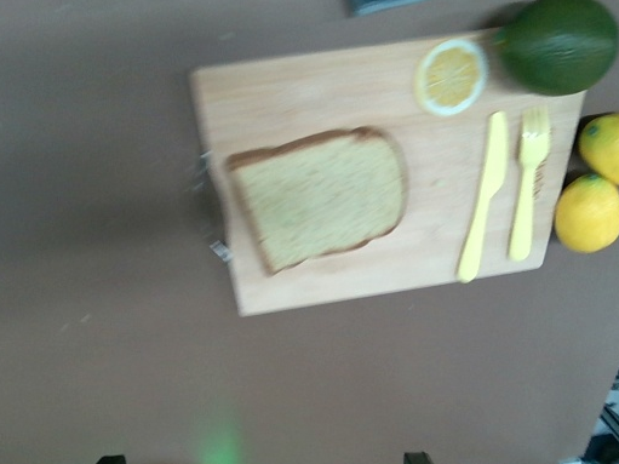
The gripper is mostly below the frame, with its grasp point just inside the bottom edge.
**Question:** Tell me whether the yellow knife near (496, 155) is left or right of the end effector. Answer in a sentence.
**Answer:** Horizontally, the yellow knife is offset from the gripper to the right.

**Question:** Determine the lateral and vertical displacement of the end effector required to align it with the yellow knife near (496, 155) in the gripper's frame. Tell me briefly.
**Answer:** Move 19.4 cm to the right and 15.1 cm up.

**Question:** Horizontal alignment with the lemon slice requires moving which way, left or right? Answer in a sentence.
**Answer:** To grasp the lemon slice, the jaws have to slide right.

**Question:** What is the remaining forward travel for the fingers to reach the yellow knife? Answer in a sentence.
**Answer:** For the fingertips to be even with the yellow knife, the arm must advance 27.9 cm.

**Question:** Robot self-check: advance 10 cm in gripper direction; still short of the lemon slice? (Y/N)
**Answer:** Y

